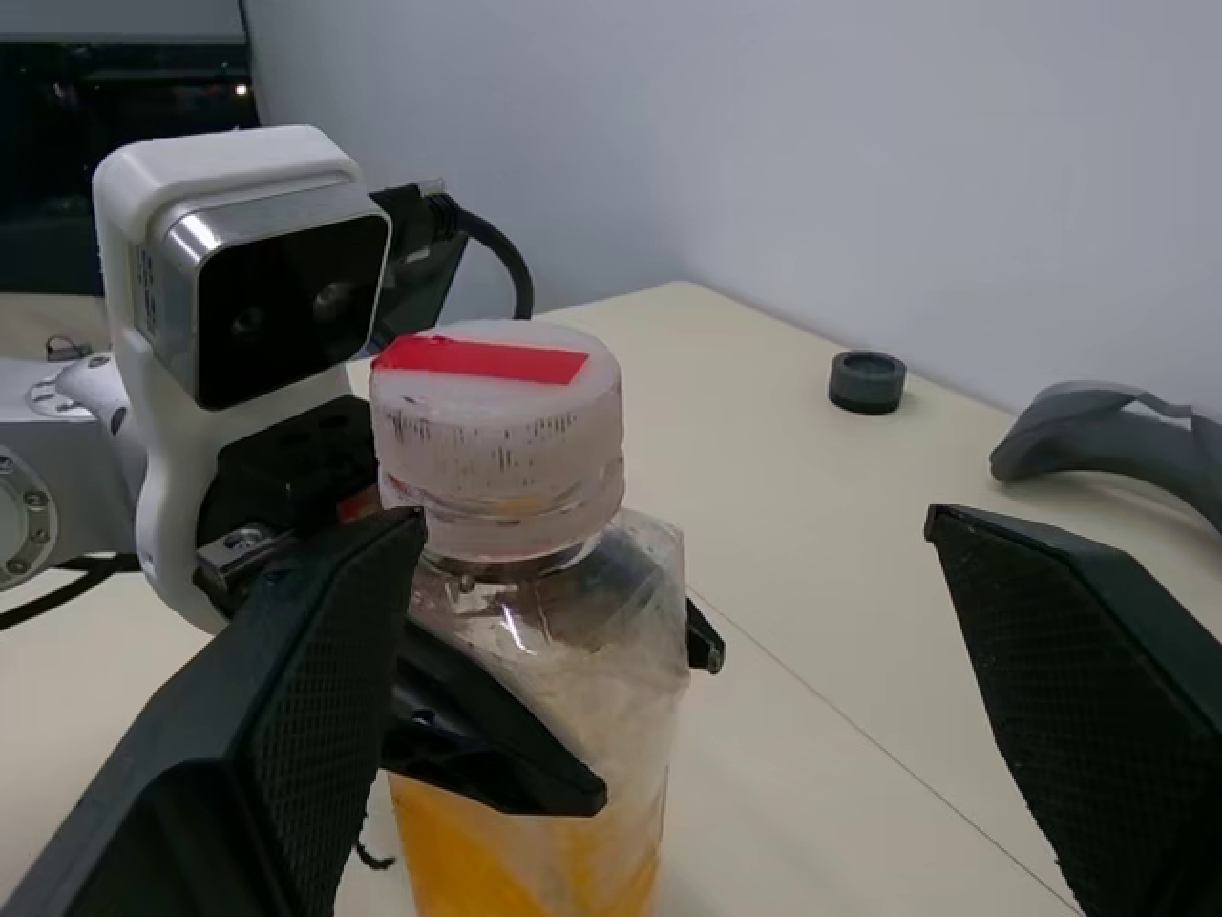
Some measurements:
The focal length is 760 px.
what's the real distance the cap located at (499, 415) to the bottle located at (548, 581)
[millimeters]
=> Around 29 mm.
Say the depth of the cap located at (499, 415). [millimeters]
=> Around 104 mm.
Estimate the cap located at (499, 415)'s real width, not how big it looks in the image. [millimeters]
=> Around 39 mm.
